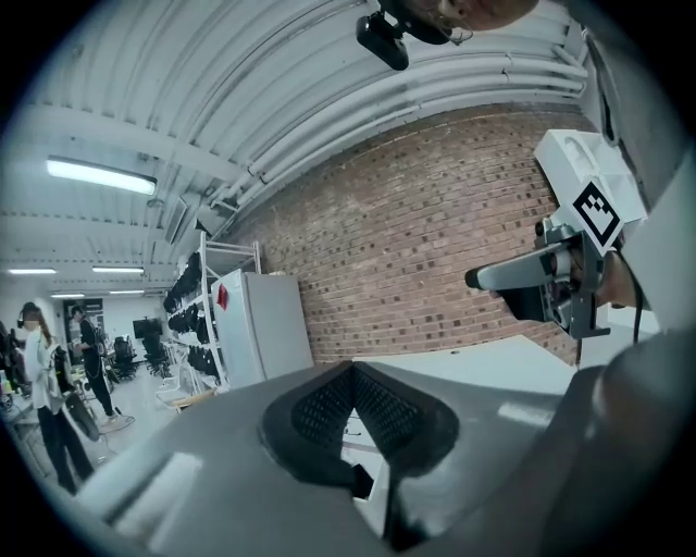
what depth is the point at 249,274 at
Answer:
Approx. 97.8 centimetres
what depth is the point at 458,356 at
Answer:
Approx. 81.0 centimetres
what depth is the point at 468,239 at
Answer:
Approx. 89.1 centimetres
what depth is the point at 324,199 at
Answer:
Approx. 135.5 centimetres
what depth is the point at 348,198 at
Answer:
Approx. 125.2 centimetres
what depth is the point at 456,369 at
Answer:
Approx. 69.0 centimetres
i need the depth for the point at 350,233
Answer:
Approx. 124.5 centimetres
